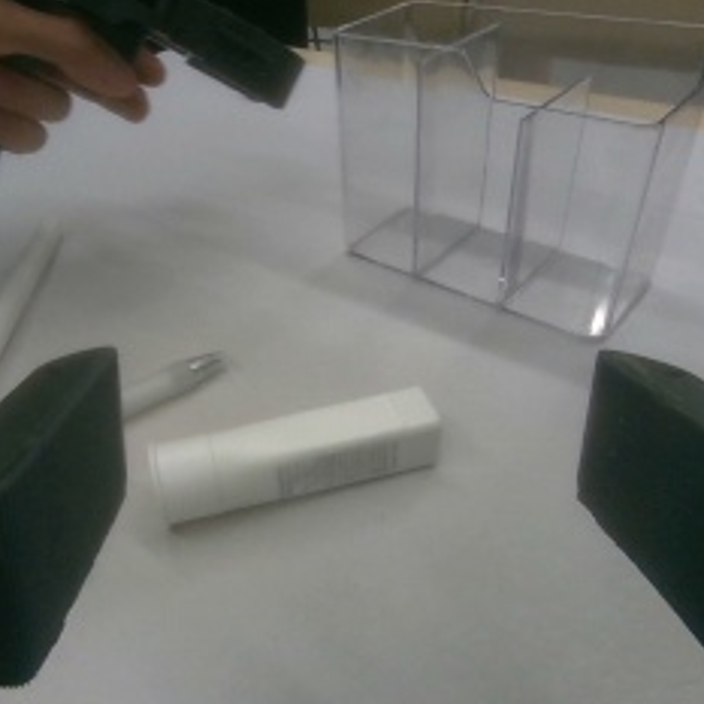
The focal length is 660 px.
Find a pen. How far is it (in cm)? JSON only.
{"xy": [188, 373], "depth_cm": 25.5}
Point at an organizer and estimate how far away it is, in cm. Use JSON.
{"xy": [518, 110], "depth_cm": 22.3}
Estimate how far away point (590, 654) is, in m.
0.162
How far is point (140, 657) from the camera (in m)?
0.171
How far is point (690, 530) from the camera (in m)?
0.079
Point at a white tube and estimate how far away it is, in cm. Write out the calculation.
Position in the image: (327, 448)
Edge pixels: (158, 485), (439, 423)
Span in pixels = sqrt((439 - 158)^2 + (485 - 423)^2) = 288 px
Real span: about 8.6 cm
Distance = focal length * real span / span in pixels = 660 * 8.6 / 288 = 19.7 cm
